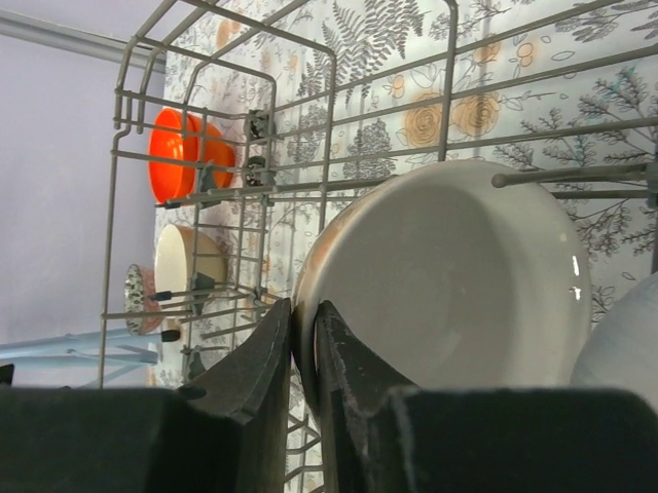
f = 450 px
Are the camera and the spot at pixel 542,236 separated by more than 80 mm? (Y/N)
Y
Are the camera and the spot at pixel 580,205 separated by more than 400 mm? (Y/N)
N
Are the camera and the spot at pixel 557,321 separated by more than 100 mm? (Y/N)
Y
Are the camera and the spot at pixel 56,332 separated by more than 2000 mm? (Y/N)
N
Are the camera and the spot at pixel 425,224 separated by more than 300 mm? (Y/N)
N
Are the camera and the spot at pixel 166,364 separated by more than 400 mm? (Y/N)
Y
